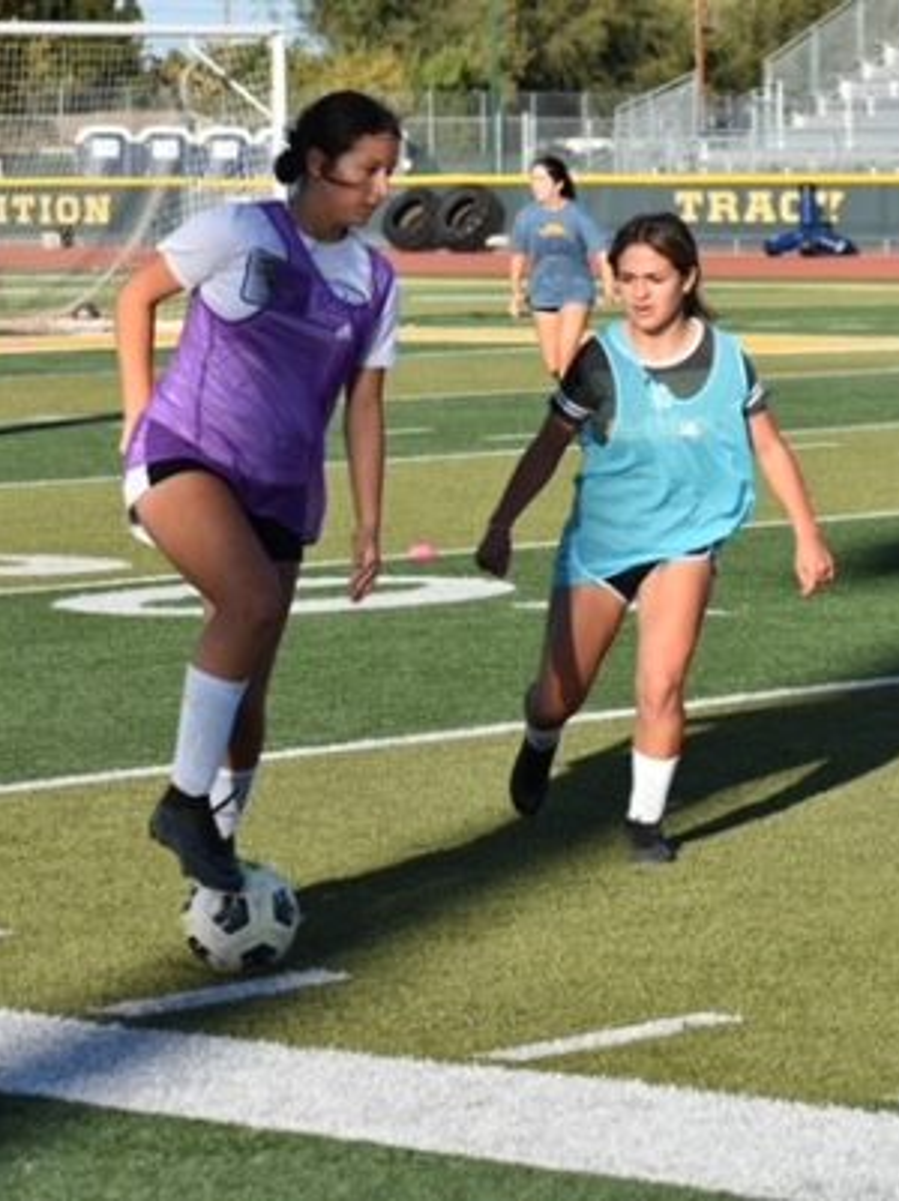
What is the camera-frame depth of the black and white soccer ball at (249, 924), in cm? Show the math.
Edge pixels: (180, 917), (302, 917)
Real span across the line of sight ≈ 23.7 cm
Apparent span = 302 - 180 = 122 px
Focal length ≈ 4210 px
Distance from the camera = focal length · real span / apparent span = 4210 · 23.7 / 122 = 817.8 cm
